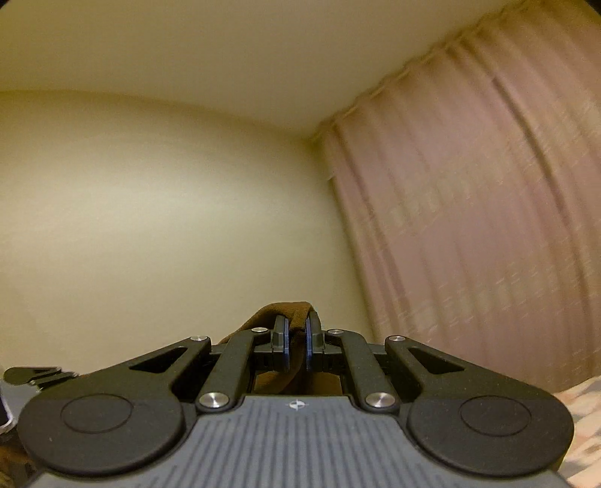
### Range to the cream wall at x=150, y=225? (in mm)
The cream wall at x=150, y=225 sits about 1202mm away.

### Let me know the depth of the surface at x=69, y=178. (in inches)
Its depth is about 37.6in.

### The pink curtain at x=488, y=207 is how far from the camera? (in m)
Around 1.377m.

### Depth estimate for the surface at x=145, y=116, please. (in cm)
Roughly 133.8cm from the viewpoint.

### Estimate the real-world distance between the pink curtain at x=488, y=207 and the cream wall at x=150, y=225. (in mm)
Estimated: 1851mm.

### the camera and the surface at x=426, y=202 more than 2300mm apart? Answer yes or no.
no

